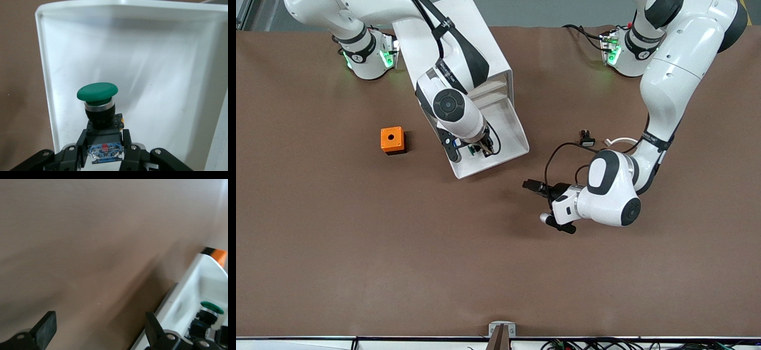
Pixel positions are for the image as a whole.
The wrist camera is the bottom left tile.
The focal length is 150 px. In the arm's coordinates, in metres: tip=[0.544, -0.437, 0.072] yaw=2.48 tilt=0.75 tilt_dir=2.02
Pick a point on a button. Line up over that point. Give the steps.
Button: at (212, 306)
Spot straight below the gripper: (68, 290)
Offset right in the picture ~ 0.338 m
Offset up in the picture ~ -0.144 m
Picture right, in the arm's axes = (cos(yaw), sin(yaw)) = (cos(2.48), sin(2.48)) = (-0.789, 0.614)
Picture up, in the arm's axes = (-sin(yaw), cos(yaw)) = (-0.614, -0.789)
Move = offset right * picture right + offset up * picture up = 0.338 * (-0.789, 0.614) + (-0.144) * (-0.614, -0.789) = (-0.178, 0.321) m
Target = tip + move = (0.544, -0.437) + (-0.178, 0.321) = (0.366, -0.116) m
Length of the move = sqrt((-0.178)**2 + 0.321**2) = 0.367 m
Lined up to begin with (within 0.02 m)? 0.367 >= 0.02, so no
